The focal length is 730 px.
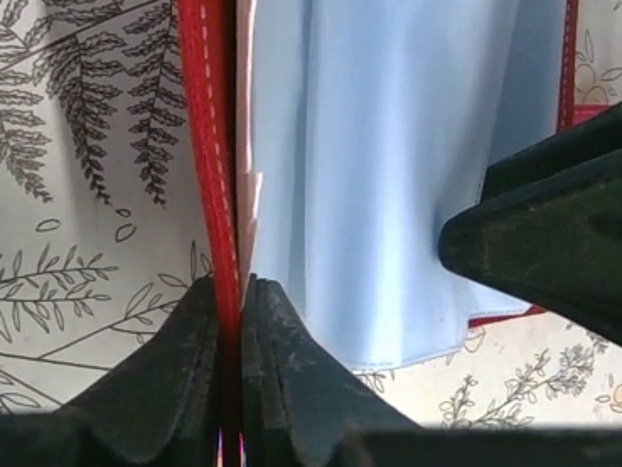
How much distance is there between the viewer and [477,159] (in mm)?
178

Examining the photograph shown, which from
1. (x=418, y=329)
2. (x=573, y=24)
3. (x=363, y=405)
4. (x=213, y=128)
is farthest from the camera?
(x=573, y=24)

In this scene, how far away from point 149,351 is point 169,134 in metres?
0.071

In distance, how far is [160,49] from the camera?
6.07 inches

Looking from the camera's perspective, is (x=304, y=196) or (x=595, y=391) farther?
(x=595, y=391)

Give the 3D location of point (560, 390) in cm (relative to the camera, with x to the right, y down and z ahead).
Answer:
(8.0, 5.1, 24.5)

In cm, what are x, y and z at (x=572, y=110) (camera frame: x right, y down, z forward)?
(7.8, -3.7, 22.4)

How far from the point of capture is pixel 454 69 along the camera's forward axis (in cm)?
16.6

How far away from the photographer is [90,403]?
0.081m

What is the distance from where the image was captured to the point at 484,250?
164 mm

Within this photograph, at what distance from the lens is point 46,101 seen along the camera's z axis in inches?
5.62

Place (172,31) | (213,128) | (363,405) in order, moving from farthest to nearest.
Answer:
(172,31), (213,128), (363,405)

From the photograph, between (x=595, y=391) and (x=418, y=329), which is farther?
(x=595, y=391)

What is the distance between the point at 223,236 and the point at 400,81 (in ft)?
0.215

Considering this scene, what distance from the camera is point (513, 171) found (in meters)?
0.181

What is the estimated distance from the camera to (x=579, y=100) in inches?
9.04

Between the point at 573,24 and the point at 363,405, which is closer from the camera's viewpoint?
the point at 363,405

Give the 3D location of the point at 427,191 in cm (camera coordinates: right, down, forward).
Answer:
(2.6, -1.0, 16.9)

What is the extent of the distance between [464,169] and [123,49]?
0.274 feet

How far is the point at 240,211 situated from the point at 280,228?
0.125 ft

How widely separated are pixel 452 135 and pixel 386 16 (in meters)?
0.032

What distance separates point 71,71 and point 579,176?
10.7 centimetres

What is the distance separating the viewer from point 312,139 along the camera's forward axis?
0.163 metres
